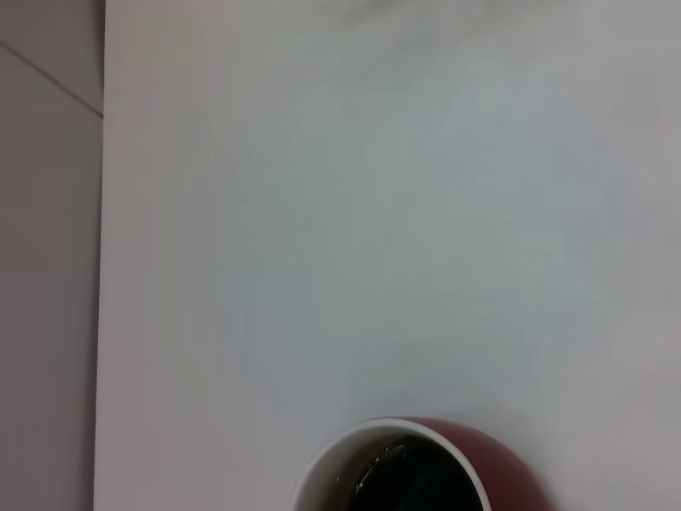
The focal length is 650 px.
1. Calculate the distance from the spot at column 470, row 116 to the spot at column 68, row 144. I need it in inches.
about 12.6 in
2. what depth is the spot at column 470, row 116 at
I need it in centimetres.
about 37.0 cm
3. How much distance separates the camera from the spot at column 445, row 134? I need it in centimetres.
about 37.4 cm
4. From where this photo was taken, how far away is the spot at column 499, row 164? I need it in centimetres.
about 35.0 cm
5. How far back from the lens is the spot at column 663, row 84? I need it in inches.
about 12.6 in
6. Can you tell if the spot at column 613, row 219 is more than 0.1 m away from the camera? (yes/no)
yes
